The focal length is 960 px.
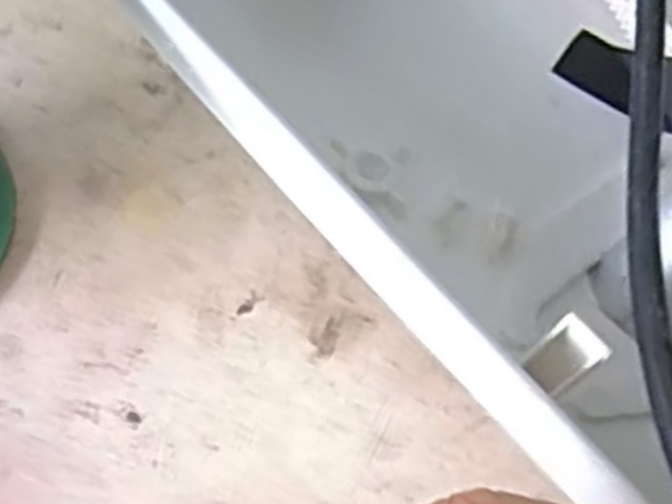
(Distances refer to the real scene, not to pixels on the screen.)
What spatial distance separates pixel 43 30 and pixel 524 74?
0.11m

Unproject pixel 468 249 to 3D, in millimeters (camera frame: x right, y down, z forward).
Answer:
(23, 0, 191)

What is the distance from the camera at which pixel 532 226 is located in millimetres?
197

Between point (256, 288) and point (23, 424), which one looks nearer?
point (23, 424)

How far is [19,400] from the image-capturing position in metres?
0.19

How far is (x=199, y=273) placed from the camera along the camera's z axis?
8.26 inches

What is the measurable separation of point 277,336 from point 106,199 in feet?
0.17

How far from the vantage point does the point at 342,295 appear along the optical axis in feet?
0.70

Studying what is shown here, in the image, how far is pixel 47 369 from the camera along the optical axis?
194 mm

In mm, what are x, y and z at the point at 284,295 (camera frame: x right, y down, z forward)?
(-12, 10, 210)

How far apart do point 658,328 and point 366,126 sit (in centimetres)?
6.7

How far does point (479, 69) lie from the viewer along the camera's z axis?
0.703ft

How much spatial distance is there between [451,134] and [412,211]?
20mm

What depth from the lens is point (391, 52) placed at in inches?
8.26

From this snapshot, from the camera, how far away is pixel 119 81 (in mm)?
229

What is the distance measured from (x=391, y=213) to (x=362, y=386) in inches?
1.47

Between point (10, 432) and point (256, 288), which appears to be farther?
point (256, 288)

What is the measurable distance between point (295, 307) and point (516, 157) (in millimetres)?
53

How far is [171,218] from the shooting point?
0.21 meters

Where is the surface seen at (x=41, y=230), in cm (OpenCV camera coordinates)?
(-6.6, -0.5, 20.8)

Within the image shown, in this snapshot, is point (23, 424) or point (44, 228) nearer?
point (23, 424)
